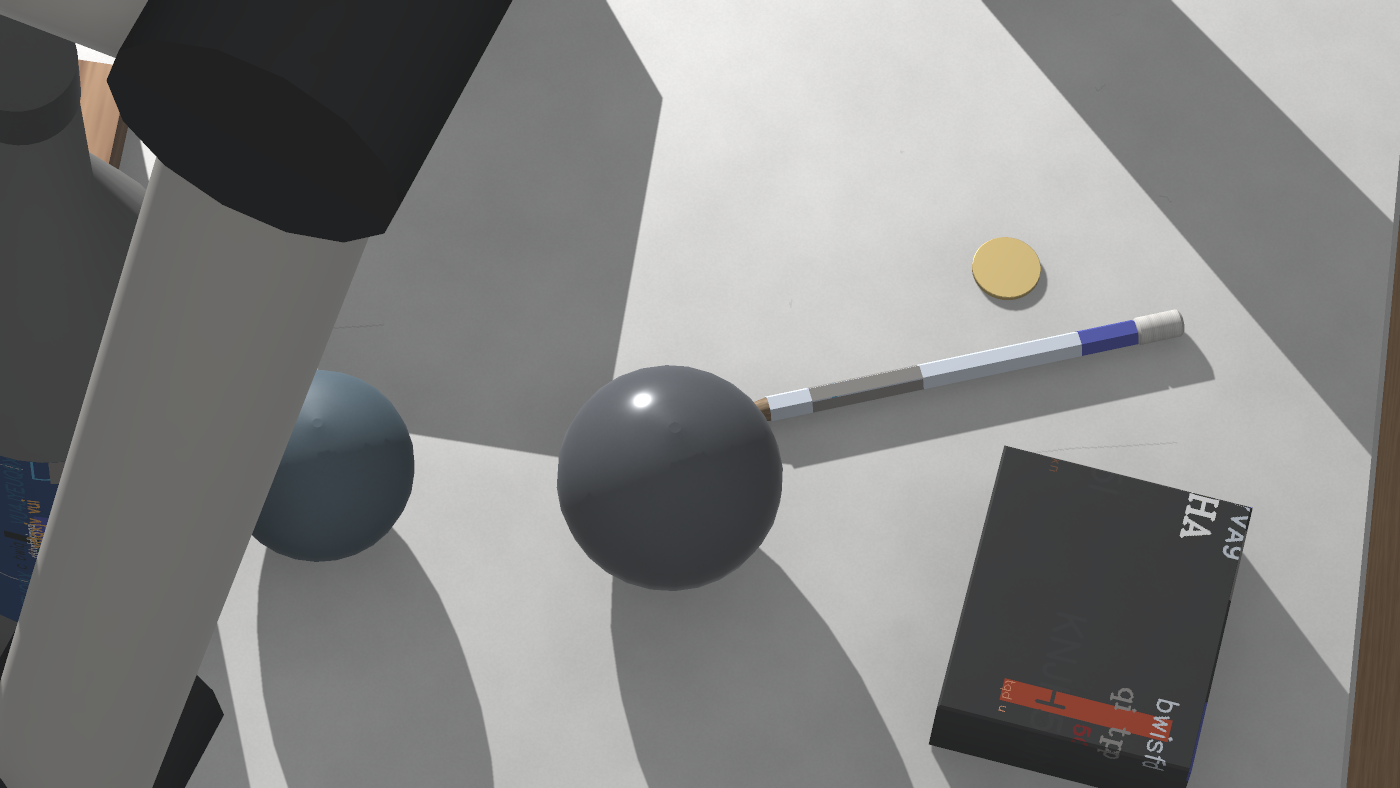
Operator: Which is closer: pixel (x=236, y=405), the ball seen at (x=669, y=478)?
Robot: Pixel (x=236, y=405)
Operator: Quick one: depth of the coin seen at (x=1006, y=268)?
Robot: 1.70 metres
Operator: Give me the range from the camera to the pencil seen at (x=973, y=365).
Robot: 1.68 metres
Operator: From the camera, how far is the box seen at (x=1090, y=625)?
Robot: 1.62 metres
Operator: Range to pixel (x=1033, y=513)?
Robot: 1.64 metres
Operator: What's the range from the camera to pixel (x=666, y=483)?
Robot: 1.60 metres
